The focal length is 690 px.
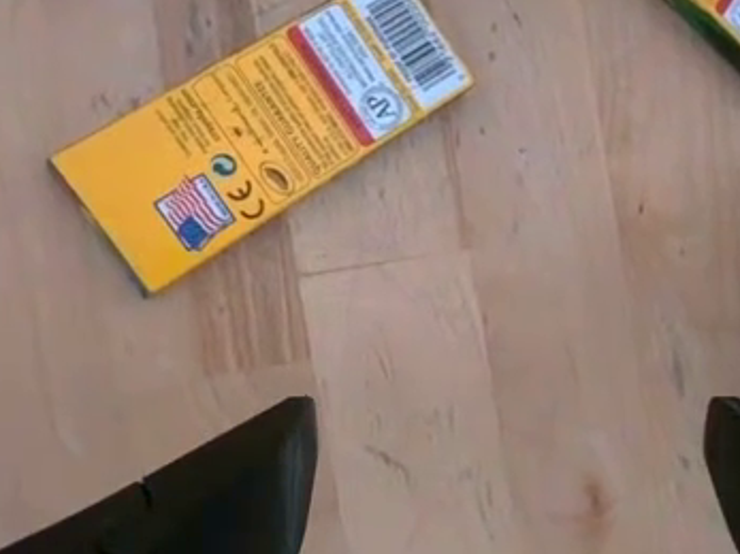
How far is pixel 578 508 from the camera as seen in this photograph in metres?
0.197

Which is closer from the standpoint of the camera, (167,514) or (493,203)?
(167,514)

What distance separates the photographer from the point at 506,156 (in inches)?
7.70

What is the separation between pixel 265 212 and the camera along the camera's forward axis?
17.1 cm

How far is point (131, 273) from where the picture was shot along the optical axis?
17.3 cm

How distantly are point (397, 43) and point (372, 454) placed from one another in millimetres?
107

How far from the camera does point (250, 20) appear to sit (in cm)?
18.2

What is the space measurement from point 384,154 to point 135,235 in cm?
6.6

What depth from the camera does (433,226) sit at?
0.190 meters

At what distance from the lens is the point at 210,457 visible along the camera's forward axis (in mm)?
83

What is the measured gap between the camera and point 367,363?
0.184m

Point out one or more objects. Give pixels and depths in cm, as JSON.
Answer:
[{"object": "yellow box", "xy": [261, 122], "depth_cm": 17.2}]

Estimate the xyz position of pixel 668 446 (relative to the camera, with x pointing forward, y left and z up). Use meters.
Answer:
(0.204, -0.092, -0.052)

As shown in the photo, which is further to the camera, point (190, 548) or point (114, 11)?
point (114, 11)

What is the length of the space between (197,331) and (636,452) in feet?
0.432

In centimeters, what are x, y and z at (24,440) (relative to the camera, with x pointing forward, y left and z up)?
(16.6, 7.8, -3.7)

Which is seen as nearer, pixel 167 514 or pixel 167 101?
pixel 167 514

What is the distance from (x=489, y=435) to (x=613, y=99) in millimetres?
107
